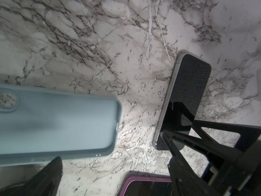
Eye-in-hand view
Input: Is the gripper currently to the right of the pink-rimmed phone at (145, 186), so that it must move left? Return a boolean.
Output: false
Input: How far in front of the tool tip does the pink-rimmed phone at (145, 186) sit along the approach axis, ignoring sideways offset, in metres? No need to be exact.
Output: Estimated 0.04 metres.
